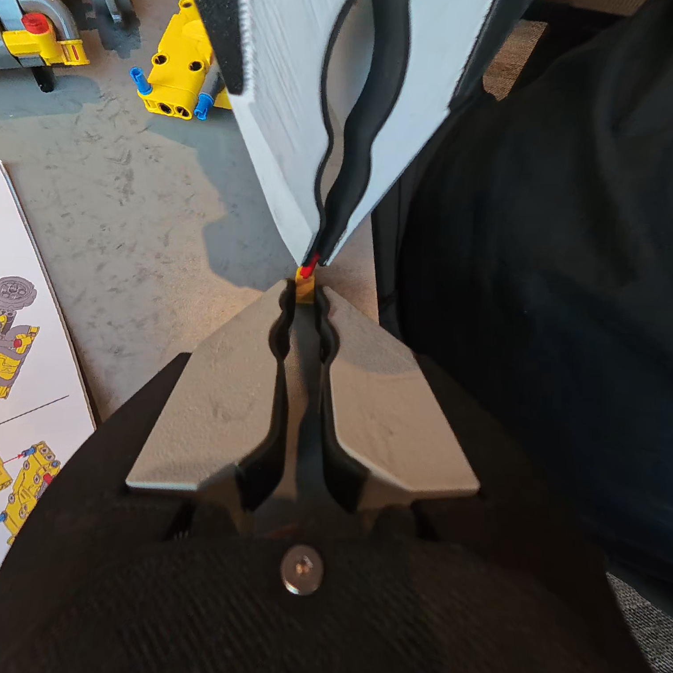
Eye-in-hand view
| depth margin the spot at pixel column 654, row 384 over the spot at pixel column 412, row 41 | 72mm. |
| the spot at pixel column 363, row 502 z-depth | 74mm. |
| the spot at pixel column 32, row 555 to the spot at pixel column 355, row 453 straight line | 55mm. |
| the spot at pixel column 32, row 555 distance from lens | 52mm. |
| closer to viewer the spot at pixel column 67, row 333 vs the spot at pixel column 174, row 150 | The spot at pixel column 67, row 333. |
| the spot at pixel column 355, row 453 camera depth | 71mm. |
